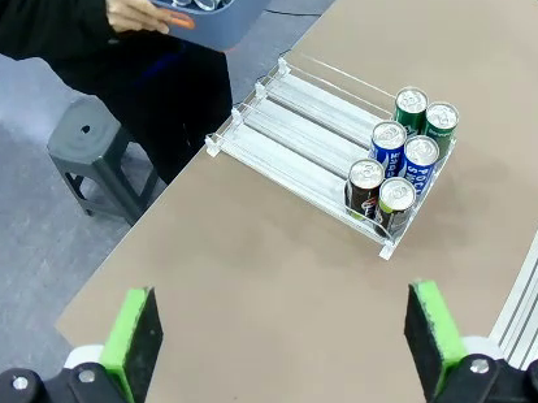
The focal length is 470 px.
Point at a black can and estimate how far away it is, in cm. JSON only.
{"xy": [367, 173], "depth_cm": 66.3}
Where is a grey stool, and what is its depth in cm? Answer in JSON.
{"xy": [87, 143], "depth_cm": 147.9}
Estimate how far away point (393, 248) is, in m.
0.715
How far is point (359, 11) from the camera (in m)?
1.020
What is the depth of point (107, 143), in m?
1.471
